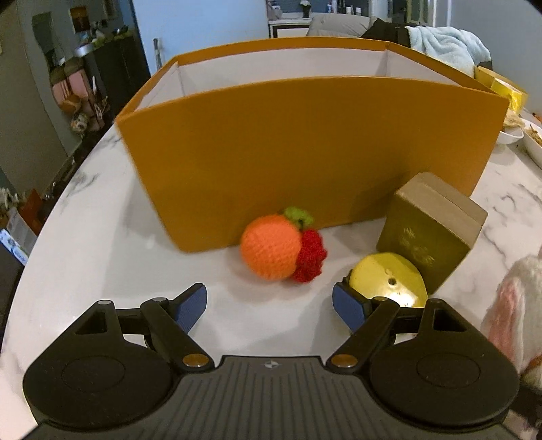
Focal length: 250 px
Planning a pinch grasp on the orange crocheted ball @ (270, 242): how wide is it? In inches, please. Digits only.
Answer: 1.4
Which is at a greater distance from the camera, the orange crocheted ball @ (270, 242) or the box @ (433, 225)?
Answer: orange crocheted ball
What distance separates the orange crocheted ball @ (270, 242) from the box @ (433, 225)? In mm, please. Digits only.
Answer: 93
